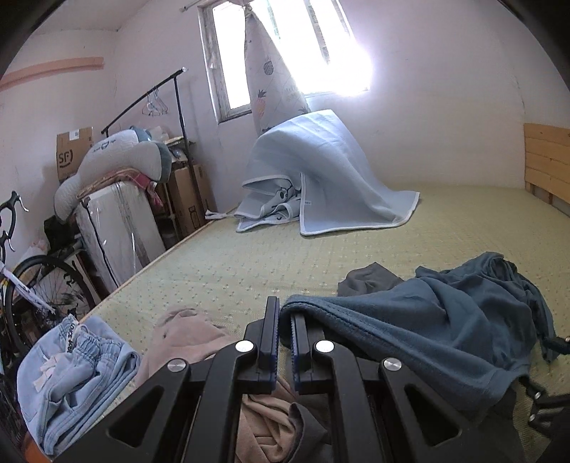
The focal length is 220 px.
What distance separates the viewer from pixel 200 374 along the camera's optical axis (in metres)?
0.067

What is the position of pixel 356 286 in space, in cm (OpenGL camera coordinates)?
(13.0, -6.8, -36.1)

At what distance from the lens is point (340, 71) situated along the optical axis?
0.916 m

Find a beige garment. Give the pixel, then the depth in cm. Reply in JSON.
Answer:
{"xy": [185, 331], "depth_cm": 26.1}

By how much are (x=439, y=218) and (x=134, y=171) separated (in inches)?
50.05

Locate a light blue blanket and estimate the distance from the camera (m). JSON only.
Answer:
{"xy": [320, 171], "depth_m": 0.778}

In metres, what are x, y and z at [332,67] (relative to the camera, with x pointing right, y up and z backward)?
(0.298, 1.031, -0.918)

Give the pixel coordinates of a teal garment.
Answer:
[427, 321]

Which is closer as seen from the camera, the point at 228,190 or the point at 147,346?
the point at 147,346

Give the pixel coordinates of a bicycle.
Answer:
[31,285]

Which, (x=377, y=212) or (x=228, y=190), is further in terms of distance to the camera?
(x=228, y=190)

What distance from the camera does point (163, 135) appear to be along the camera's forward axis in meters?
1.221

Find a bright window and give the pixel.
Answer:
(302,46)

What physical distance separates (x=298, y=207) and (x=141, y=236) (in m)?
0.745

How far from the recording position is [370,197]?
26.35 inches

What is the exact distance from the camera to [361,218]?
0.661 m

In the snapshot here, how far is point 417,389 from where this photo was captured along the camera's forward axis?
0.048m

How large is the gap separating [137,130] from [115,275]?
0.803 meters

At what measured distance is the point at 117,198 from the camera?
29.97 inches

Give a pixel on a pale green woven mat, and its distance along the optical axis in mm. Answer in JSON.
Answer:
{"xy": [231, 264], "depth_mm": 584}

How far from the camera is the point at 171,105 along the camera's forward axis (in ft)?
3.845

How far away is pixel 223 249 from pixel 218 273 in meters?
0.160

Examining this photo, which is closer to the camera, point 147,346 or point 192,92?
point 147,346
